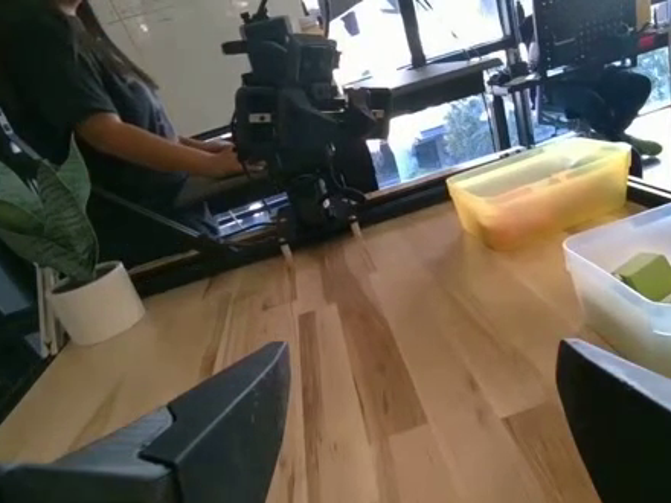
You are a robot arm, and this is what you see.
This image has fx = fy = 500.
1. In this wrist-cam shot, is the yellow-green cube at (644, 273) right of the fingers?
Yes.
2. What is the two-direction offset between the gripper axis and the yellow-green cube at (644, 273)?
187mm right, then 72mm down.
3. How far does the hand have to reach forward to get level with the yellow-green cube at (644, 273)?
Around 251mm.
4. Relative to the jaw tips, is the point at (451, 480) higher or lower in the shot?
Lower.
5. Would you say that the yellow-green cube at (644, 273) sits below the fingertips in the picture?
No.
